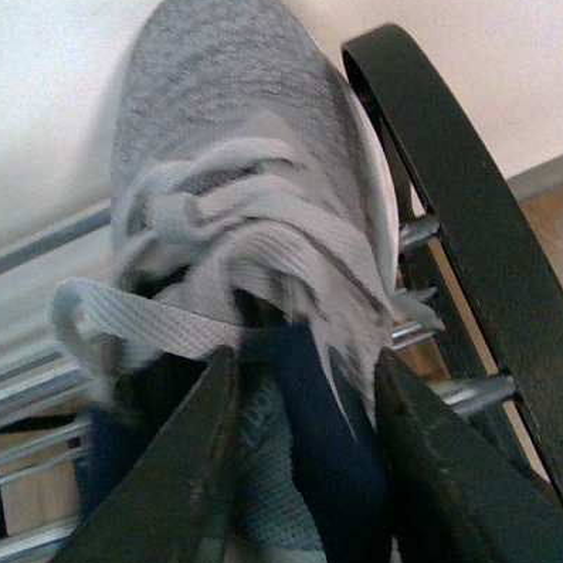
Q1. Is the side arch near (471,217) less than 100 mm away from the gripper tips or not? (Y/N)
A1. Y

